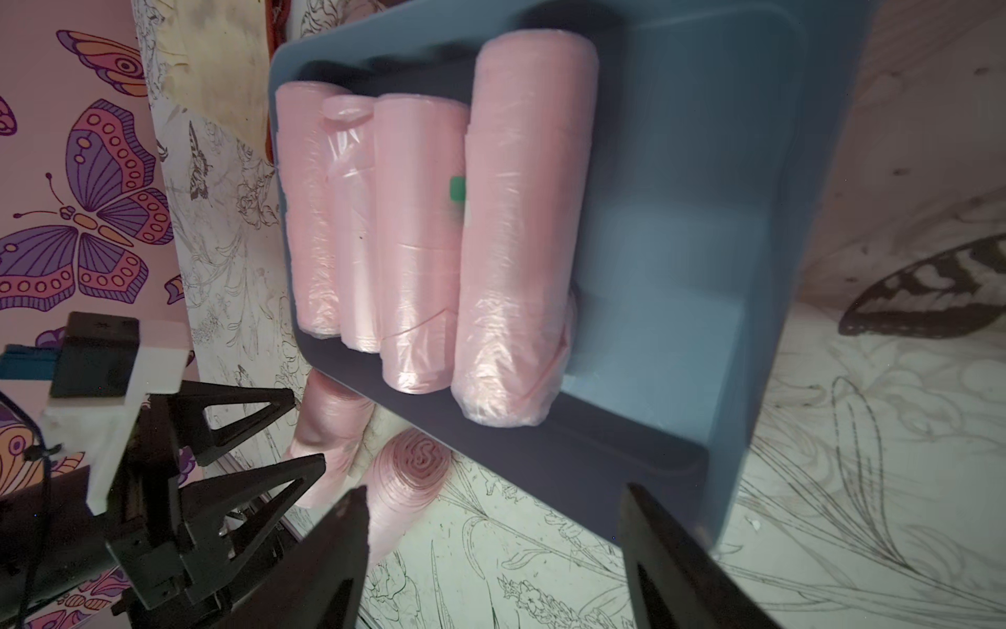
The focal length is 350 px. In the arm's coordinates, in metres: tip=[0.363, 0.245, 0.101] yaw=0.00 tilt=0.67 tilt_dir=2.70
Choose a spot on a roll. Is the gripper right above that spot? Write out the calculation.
Roll: pixel (421, 125)
Spot straight below the gripper: (607, 391)
Gap right in the picture ≈ -0.069 m
Gap up in the picture ≈ 0.108 m
Picture right, in the arm's axes = (cos(yaw), sin(yaw)) = (cos(0.00), sin(0.00)) = (1.000, 0.000)
Picture up, in the arm's axes = (-sin(yaw), cos(yaw)) = (0.000, 1.000)
Move = gap right × picture right + gap up × picture up = -0.069 × (1.000, 0.000) + 0.108 × (0.000, 1.000) = (-0.069, 0.108) m
Target = tip + move = (0.363, 0.245) + (-0.069, 0.108) = (0.294, 0.353) m
Distance to move = √((-0.069)² + 0.108²) = 0.128 m
Lined up (within 0.02 m)? 0.128 ≥ 0.02, so no
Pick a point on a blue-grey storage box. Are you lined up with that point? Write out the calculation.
Blue-grey storage box: pixel (728, 77)
Spot straight below the gripper: (607, 391)
Gap right in the picture ≈ 0.034 m
Gap up in the picture ≈ 0.117 m
Picture right, in the arm's axes = (cos(yaw), sin(yaw)) = (cos(0.00), sin(0.00)) = (1.000, 0.000)
Picture up, in the arm's axes = (-sin(yaw), cos(yaw)) = (0.000, 1.000)
Move = gap right × picture right + gap up × picture up = 0.034 × (1.000, 0.000) + 0.117 × (0.000, 1.000) = (0.034, 0.117) m
Target = tip + move = (0.363, 0.245) + (0.034, 0.117) = (0.397, 0.362) m
Distance to move = √(0.034² + 0.117²) = 0.122 m
Lined up (within 0.02 m)? 0.122 ≥ 0.02, so no
